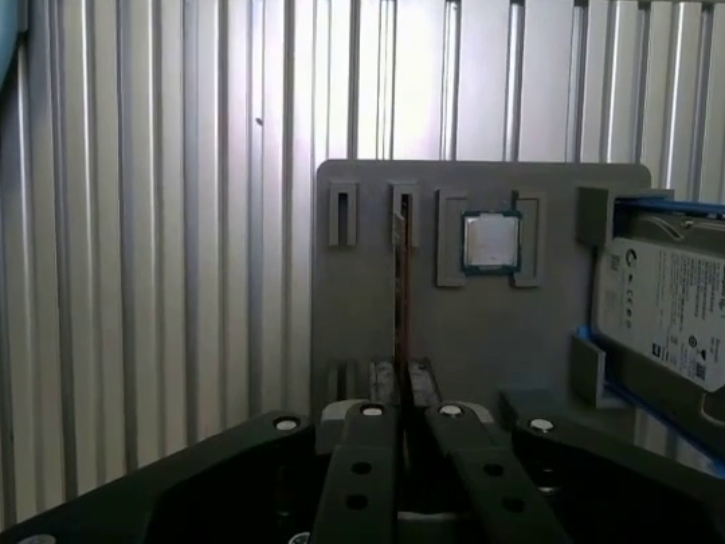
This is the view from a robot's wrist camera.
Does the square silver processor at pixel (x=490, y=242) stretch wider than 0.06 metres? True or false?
false
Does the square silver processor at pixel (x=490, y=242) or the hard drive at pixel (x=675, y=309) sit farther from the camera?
the square silver processor
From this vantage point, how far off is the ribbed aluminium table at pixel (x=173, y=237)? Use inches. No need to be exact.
about 13 inches
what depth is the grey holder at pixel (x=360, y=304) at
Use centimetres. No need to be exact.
about 33 centimetres
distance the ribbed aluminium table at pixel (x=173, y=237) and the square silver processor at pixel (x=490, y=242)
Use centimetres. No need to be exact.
about 19 centimetres
